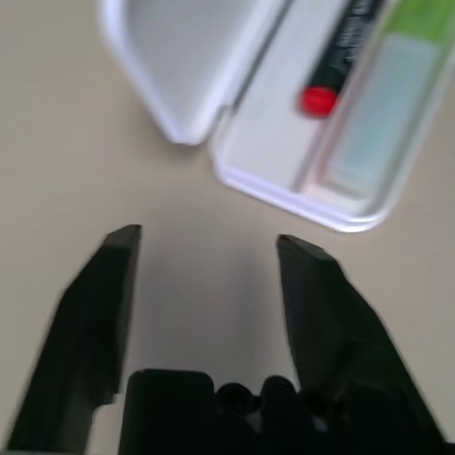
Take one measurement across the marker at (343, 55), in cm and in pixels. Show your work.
Actual span ≈ 1.4 cm
Edge pixels: (327, 48), (354, 61)
Span in pixels = √((354 - 327)² + (61 - 48)²) = 30 px
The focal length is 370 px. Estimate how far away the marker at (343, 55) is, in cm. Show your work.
Depth = focal length × actual span / span in pixels = 370 × 1.4 / 30 = 17.3 cm
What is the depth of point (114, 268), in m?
0.09
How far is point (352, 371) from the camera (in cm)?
7.9
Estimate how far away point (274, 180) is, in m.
0.18
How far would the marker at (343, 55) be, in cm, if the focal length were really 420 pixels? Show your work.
Depth = focal length × actual span / span in pixels = 420 × 1.4 / 30 = 19.6 cm
